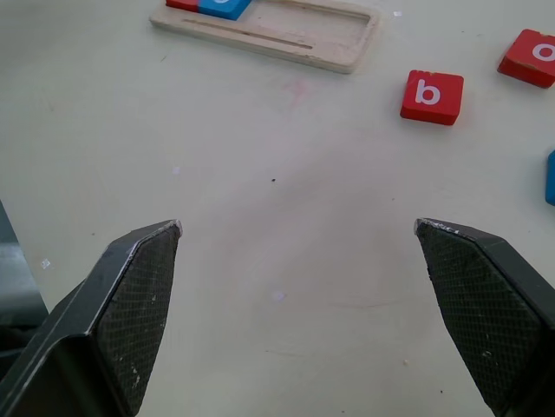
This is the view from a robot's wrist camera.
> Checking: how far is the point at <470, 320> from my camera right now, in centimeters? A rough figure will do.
approximately 8 cm
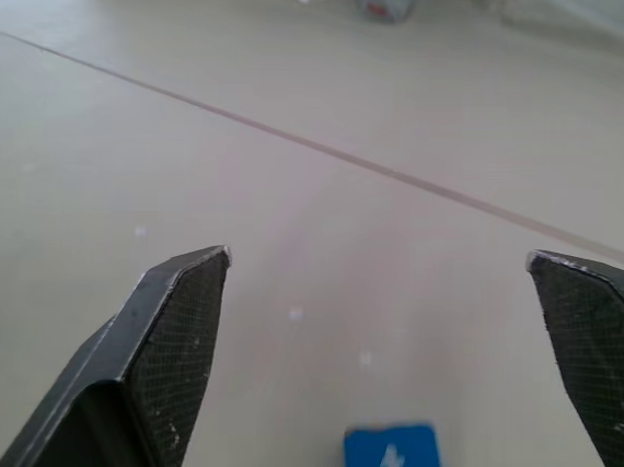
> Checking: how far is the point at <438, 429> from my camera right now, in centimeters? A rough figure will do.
approximately 14 cm
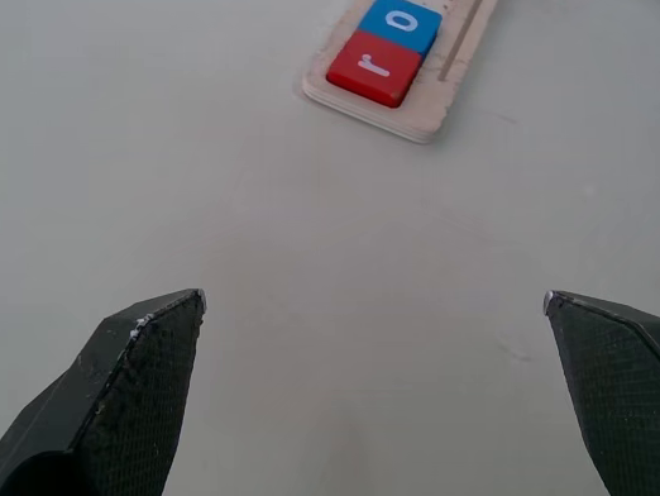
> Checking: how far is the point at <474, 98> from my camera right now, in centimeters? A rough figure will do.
approximately 21 cm
